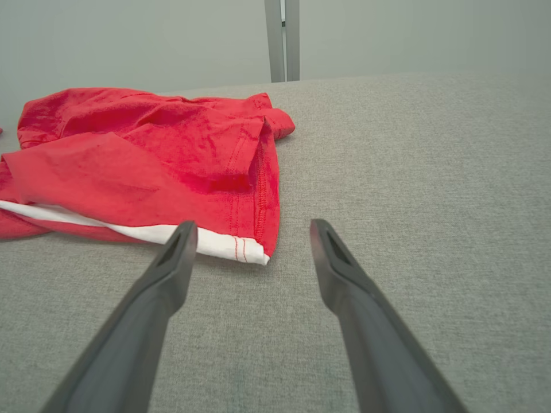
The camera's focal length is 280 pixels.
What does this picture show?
A crumpled piece of red fabric with a white band lies on a grey surface in front of two dark gripper fingers.
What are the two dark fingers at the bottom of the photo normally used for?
They are used for gripping and picking things up.
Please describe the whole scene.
A bunched-up red cloth item with a white strip along its edge rests on the left side of a grey, textured surface. Two dark gripper fingers reach in from the bottom, and the right side of the surface is empty. Behind the surface are pale panels with a grey vertical strip between them.
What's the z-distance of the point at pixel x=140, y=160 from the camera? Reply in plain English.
220 mm from the camera.
